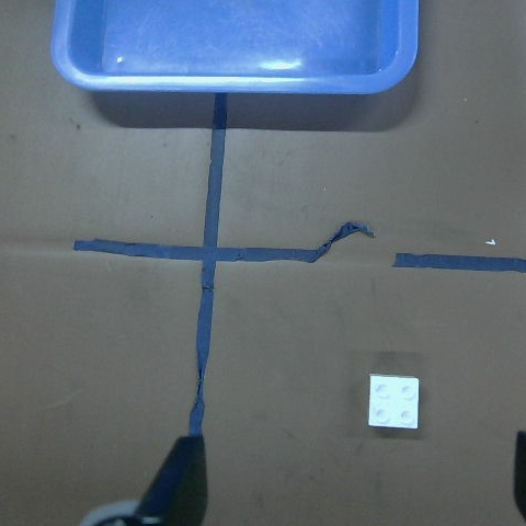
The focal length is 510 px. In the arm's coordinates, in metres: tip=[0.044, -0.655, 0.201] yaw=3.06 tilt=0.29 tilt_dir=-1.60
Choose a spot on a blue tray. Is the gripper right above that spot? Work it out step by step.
Blue tray: pixel (277, 46)
Where the gripper would land: (344, 395)
Error right in the picture ≈ -0.044 m
Error up in the picture ≈ 0.262 m
Picture right, in the arm's axes = (cos(yaw), sin(yaw)) = (cos(3.06), sin(3.06)) = (-0.997, 0.082)
Picture up, in the arm's axes = (-sin(yaw), cos(yaw)) = (-0.082, -0.997)
Move = error right · picture right + error up · picture up = -0.044 · (-0.997, 0.082) + 0.262 · (-0.082, -0.997) = (0.022, -0.265) m
Goal = tip + move = (0.044, -0.655) + (0.022, -0.265) = (0.066, -0.920) m
Length of the move = √(0.022² + (-0.265)²) = 0.266 m
Lined up (within 0.02 m)? 0.266 ≥ 0.02, so no
